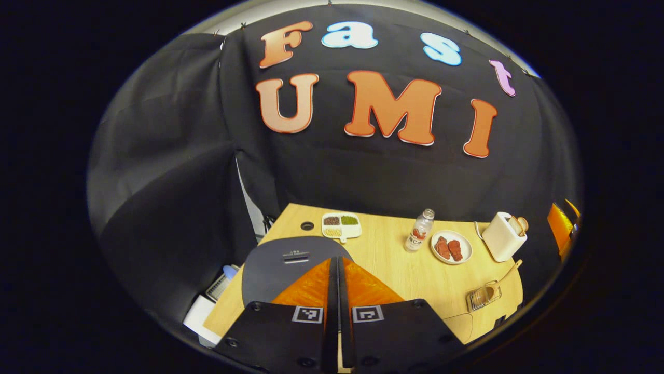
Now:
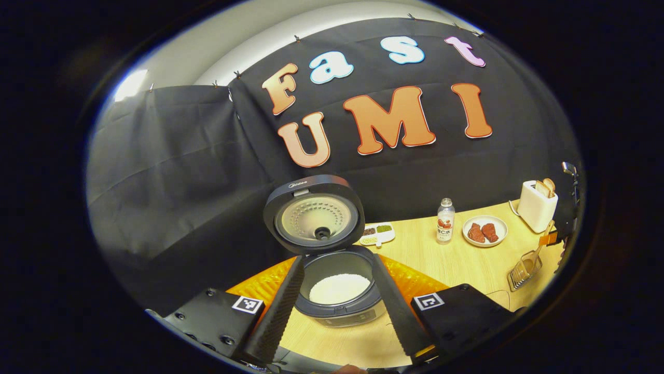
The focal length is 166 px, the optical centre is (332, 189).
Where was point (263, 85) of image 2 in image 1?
[264, 37]
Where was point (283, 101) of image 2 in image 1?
[277, 54]
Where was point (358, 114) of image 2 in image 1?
[361, 89]
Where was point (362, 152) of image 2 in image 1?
[349, 132]
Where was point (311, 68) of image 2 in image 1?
[328, 31]
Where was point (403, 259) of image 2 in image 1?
[368, 262]
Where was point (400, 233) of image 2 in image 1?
[367, 230]
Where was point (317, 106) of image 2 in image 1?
[316, 68]
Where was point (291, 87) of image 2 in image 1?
[294, 43]
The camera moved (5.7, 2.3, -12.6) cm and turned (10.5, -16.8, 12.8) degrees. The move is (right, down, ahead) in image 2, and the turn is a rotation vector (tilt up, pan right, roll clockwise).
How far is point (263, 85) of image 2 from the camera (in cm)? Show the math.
In image 1: (264, 37)
Lens distortion: too large to triangulate
Depth ≈ 79.3 cm
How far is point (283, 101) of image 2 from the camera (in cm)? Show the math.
In image 1: (277, 54)
Lens distortion: too large to triangulate
Depth ≈ 79.1 cm
